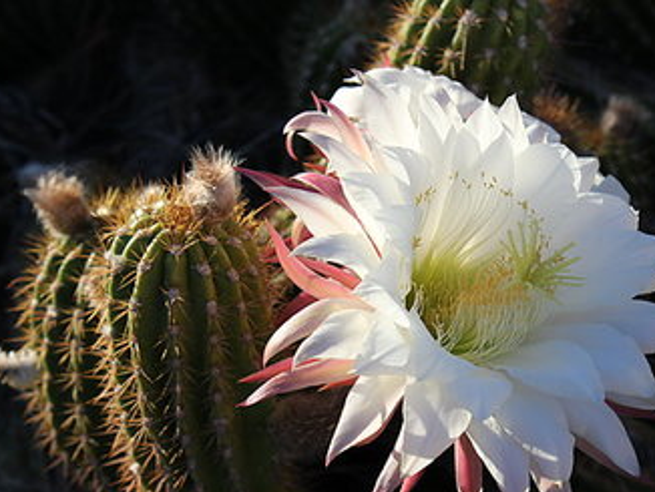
the pink-tipped petal at column 302, row 378 distance from viewpoint: 19.7 in
the outer petal at column 611, row 358 distance from viewpoint: 19.9 in
the spot at column 420, row 171 distance from viewpoint: 20.5 in
